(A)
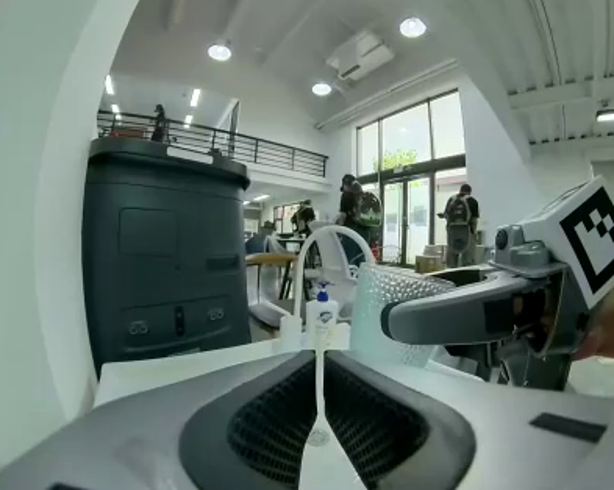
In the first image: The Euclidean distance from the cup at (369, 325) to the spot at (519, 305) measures 0.10 m.
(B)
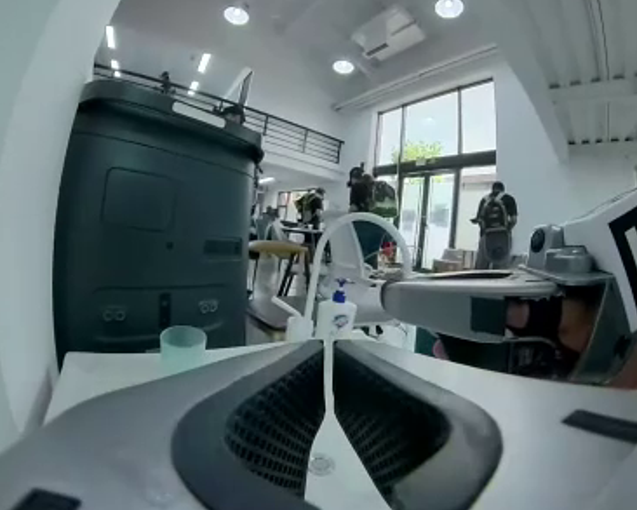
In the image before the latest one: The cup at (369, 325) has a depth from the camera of 0.17 m.
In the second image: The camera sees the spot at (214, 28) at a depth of 3.86 m.
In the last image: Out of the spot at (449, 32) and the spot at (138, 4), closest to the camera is the spot at (138, 4).
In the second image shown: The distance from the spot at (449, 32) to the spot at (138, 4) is 6.01 m.
